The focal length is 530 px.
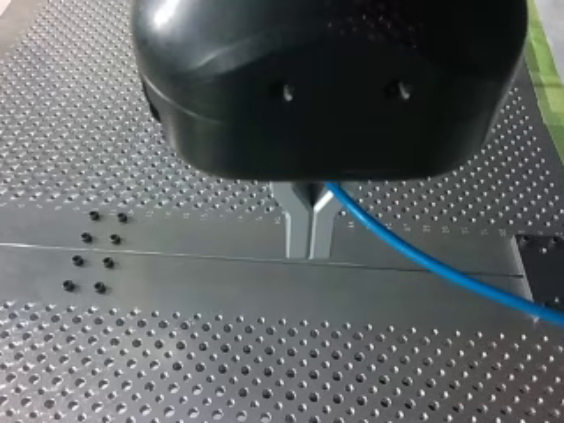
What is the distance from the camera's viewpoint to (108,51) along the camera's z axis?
779 millimetres

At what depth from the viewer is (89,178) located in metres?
0.610

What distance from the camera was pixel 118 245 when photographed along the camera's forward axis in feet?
1.795

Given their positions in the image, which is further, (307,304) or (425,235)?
(425,235)

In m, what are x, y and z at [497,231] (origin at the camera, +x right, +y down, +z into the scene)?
(0.229, 0.022, 0.578)

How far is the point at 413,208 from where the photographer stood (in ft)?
1.955

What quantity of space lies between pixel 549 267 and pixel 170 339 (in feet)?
1.242

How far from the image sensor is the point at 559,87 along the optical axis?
753 millimetres

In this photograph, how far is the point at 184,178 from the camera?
615 millimetres

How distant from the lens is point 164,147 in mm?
651

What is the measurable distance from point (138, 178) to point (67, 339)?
0.206 meters

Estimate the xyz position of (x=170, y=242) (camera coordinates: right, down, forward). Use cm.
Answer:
(-11.6, 3.2, 55.3)

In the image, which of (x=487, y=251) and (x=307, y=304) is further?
(x=487, y=251)

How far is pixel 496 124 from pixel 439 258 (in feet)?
0.791

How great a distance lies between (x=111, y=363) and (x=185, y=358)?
0.215 ft

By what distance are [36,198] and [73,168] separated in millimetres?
56

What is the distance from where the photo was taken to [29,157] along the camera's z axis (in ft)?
2.067

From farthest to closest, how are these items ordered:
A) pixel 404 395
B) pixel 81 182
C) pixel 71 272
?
pixel 81 182, pixel 71 272, pixel 404 395

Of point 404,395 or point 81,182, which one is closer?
point 404,395

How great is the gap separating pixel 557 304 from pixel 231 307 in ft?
1.016

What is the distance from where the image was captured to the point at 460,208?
0.598 m

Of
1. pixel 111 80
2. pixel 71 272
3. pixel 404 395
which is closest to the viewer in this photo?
pixel 404 395

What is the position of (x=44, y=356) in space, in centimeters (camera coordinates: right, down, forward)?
(-21.0, 12.9, 46.7)
